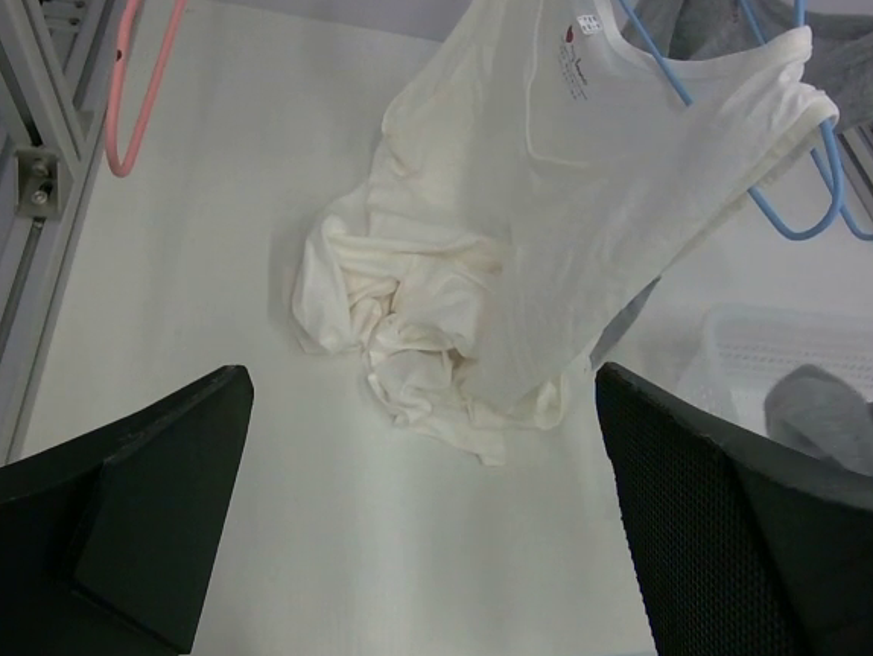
Query: The white garment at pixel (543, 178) closer than 59 cm to the fingertips? True or false?
Result: true
